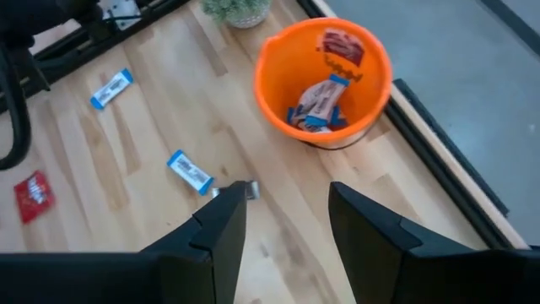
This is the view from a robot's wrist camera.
Q1. Which of the orange bucket at pixel (297,64) or the red packet at pixel (35,195) could be photographed in full against the smaller backdrop?
A1. The red packet

Q2. If the ratio of the length of the orange bucket at pixel (297,64) to the length of the red packet at pixel (35,195) were reported as less than 1, would that be an error?
A2. Yes

Q3. Would the NumPy slice img[:, img.shape[1] // 2:] include the red packet at pixel (35,195)?
A3. No

Q4. For the red packet at pixel (35,195) to come early in a sideways sweep across the picture, which side should the sweep start on, left or right?
A4. Left

